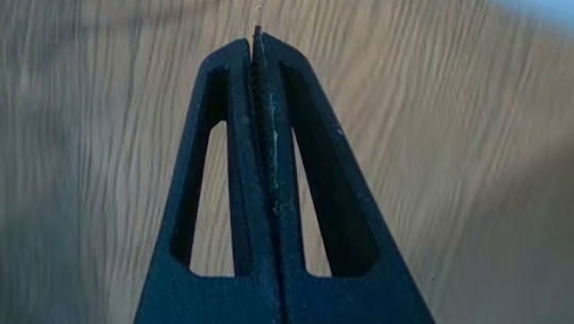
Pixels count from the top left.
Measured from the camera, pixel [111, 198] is 0.415 m away.
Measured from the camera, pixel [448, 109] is 0.416 m away.
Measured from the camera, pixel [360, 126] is 0.413 m away.
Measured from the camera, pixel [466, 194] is 0.452 m away.
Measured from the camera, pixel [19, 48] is 0.353 m away.
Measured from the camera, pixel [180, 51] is 0.370 m away.
